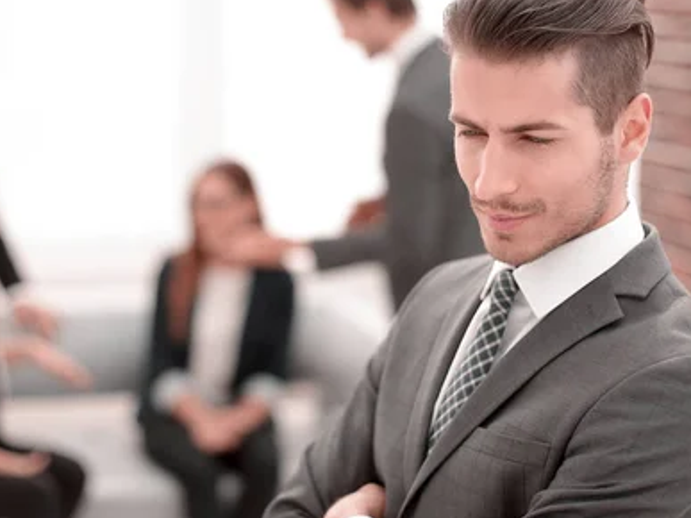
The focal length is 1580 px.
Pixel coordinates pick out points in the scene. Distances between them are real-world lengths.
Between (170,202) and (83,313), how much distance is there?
1.84m

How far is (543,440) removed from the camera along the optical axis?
1.56 meters

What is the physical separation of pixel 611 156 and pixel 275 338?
129 inches

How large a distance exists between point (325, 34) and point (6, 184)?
151 cm

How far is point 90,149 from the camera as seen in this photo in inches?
264

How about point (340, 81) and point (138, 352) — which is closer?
point (138, 352)

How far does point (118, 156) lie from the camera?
6.74 m

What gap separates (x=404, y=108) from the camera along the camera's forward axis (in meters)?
3.91

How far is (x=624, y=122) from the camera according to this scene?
158 centimetres

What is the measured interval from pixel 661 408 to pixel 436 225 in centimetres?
241

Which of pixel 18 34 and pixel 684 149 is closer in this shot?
pixel 684 149

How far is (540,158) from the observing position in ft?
5.05

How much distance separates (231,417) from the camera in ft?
15.3

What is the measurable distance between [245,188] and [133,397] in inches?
37.2

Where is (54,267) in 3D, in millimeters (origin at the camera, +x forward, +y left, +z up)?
(6747, 1252, -35)

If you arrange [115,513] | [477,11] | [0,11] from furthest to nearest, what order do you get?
[0,11] > [115,513] > [477,11]

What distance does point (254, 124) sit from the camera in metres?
6.84

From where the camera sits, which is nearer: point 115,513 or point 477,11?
point 477,11

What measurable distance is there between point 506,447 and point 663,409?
0.55 ft

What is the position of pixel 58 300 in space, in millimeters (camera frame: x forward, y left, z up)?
(6595, 1209, -176)

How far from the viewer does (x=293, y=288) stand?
4.84 meters

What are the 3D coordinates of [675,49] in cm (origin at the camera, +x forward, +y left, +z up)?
(478, -99, 63)

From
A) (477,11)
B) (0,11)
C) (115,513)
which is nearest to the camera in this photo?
(477,11)
